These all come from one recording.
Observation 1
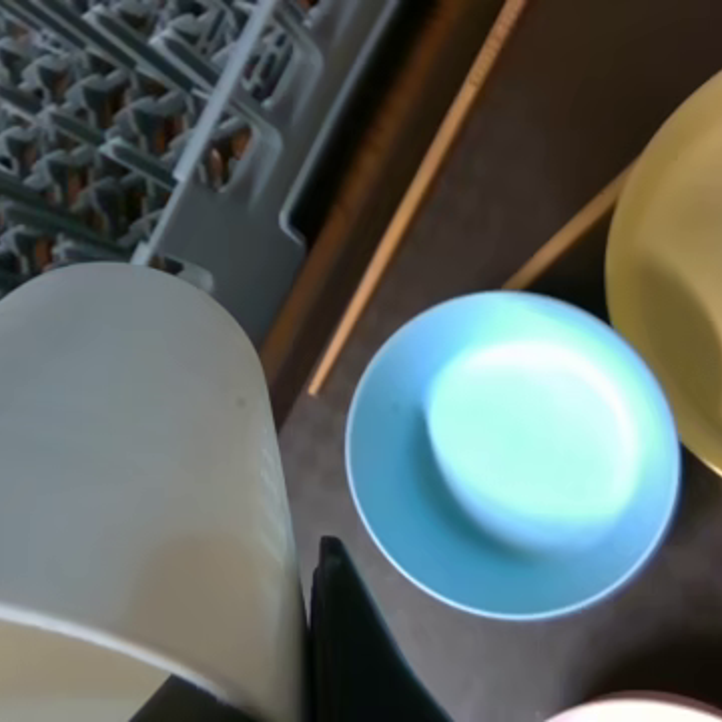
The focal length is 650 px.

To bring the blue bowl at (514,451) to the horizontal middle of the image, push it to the left.
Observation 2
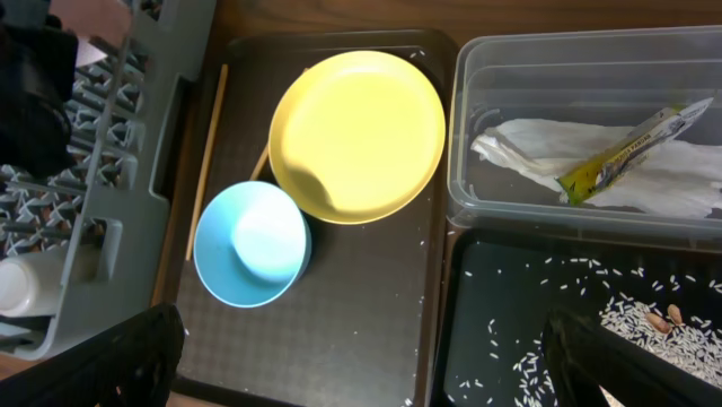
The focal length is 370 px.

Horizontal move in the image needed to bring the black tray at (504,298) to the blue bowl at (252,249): left.
